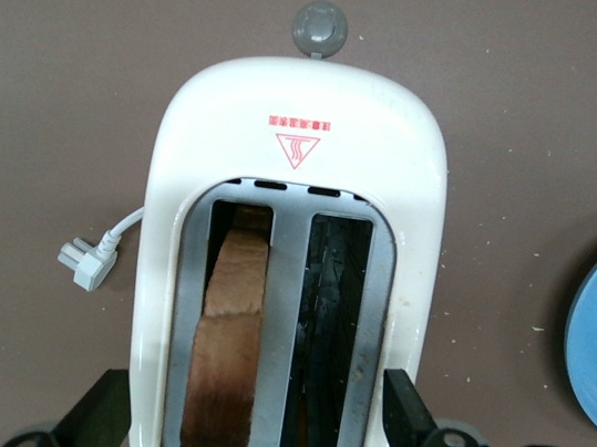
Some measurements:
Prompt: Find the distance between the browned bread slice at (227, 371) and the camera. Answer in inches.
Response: 4.7 in

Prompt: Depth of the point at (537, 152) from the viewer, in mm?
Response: 328 mm

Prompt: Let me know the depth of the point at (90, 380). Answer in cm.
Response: 36.1 cm

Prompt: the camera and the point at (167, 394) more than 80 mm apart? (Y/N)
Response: Y

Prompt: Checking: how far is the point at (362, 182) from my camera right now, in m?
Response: 0.171 m

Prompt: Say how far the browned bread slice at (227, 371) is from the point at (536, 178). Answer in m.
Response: 0.303 m

